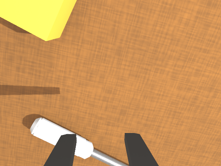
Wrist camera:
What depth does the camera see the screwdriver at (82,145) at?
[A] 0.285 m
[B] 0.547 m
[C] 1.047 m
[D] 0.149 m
D
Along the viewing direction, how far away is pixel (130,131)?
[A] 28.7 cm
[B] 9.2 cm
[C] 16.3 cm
C
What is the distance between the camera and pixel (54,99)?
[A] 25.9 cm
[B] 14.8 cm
B
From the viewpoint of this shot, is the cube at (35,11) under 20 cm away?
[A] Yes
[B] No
A
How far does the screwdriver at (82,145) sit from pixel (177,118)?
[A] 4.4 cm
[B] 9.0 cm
B
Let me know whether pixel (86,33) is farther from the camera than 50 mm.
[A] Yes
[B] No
A
